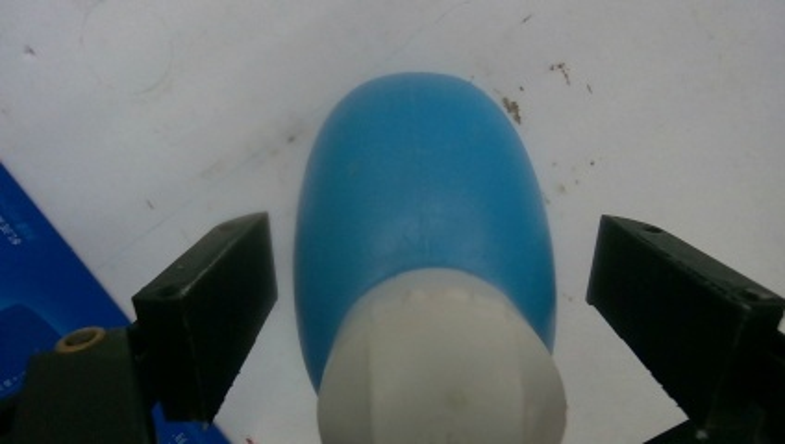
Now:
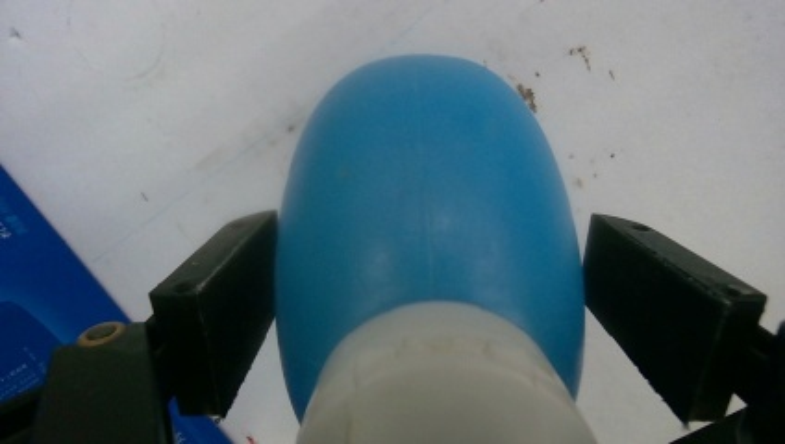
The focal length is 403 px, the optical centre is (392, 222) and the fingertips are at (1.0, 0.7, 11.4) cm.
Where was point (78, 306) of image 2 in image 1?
[84, 309]
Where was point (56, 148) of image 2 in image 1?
[64, 158]
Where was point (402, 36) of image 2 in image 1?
[395, 53]
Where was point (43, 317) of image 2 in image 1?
[51, 319]
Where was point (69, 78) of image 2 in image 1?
[79, 92]
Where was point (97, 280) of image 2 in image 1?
[101, 285]
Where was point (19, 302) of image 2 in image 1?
[29, 305]
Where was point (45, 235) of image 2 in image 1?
[53, 242]
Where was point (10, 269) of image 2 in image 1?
[19, 273]
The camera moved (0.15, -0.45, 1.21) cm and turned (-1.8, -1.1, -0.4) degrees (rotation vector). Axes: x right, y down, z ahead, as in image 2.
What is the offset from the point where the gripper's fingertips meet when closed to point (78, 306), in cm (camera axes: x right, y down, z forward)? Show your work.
Match in image 1: (84, 309)
Lens distortion: small
Corrected for the turn = (84, 309) rotated by (1.8, 1.1, 0.4) degrees = (97, 293)
Disparity in x = 97 - 78 = 19 px
Pixels from centre = 97 - 392 = -295 px
Depth = (focal length * move right - pixels from centre * move ahead) / disparity = (403 * 0.15 - (-295) * 1.21) / 19 = (60.45 - (-356.95)) / 19 = 417.4 / 19 = 22.0 cm
Right of the camera ≈ -17.4 cm
Down from the camera ≈ 4.6 cm
From the fingertips = (right, down, depth) - fingertips = (-17.4, 4.6, 22.0) - (1.0, 0.7, 11.4) = (-18.4, 3.9, 10.6) cm
Would closing now pinch that exact spot? no
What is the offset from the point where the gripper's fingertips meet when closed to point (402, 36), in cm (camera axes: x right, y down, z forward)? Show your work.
Match in image 1: (395, 53)
Lens distortion: small
Corrected for the turn = (395, 53) rotated by (1.8, 1.1, 0.4) degrees = (404, 38)
Disparity in x = 404 - 402 = 2 px, too small to triangulate
Depth ≈ 20.2 cm
Right of the camera = (x - centre x) * depth / focal length = (402 - 392) * 20.2 / 403 = 0.5 cm
Down from the camera = (y - centre y) * depth / focal length = (36 - 222) * 20.2 / 403 = -9.3 cm
From the fingertips = (right, down, depth) - fingertips = (0.5, -9.3, 20.2) - (1.0, 0.7, 11.4) = (-0.5, -10.0, 8.8) cm
Would closing now pinch that exact spot? no
